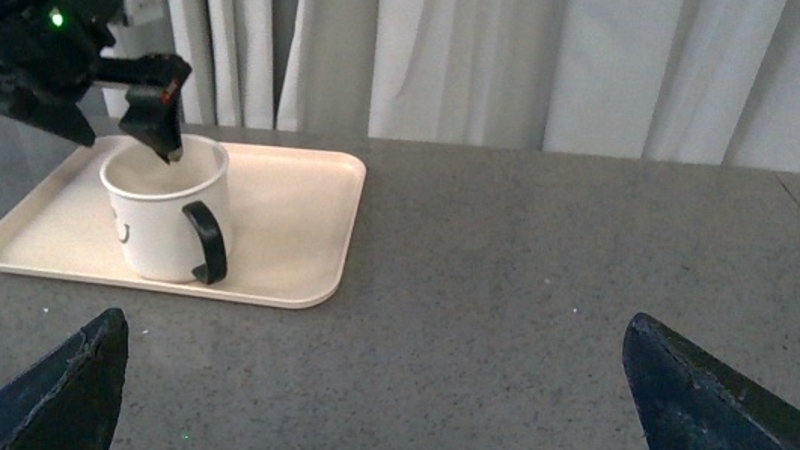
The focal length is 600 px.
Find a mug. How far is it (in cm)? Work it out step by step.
Pixel: (170, 206)
Edges: (114, 214), (228, 208)
Span in pixels = √((228 - 114)² + (214 - 208)²) = 114 px
Physical span ≈ 8.3 cm
Depth = focal length × physical span / span in pixels = 600 × 8.3 / 114 = 43.7 cm
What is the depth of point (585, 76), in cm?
58.8
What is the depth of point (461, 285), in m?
0.468
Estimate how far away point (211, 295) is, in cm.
45.1
